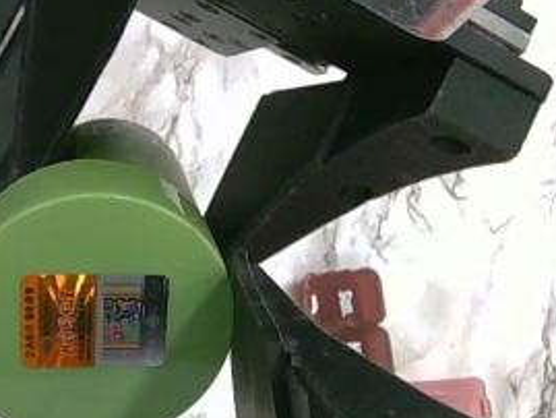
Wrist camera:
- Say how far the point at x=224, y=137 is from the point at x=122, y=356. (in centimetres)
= 30.5
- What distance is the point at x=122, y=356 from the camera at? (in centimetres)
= 14.1
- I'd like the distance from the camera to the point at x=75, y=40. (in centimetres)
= 16.3
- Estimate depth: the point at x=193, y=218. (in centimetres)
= 13.9
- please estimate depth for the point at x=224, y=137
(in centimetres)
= 43.9
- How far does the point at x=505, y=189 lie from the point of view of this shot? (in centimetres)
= 47.8
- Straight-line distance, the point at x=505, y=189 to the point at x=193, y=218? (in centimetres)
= 36.6
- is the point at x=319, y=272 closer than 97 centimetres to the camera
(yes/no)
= Yes.
